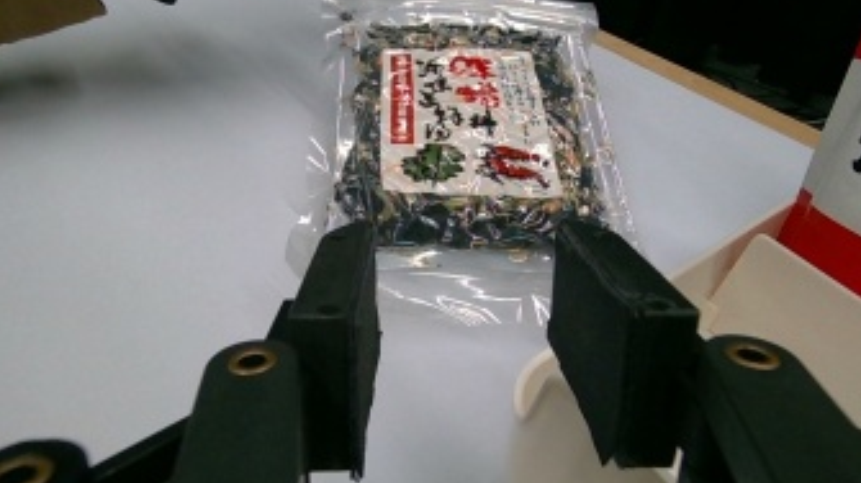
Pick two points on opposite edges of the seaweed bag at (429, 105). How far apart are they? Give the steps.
Physical size ≈ 17.7 cm
Endpoints: (337, 108), (597, 101)
Size in pixels = √((597 - 337)² + (108 - 101)²) = 260 px
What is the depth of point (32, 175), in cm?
32.2
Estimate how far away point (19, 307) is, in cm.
25.4
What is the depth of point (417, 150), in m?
0.323
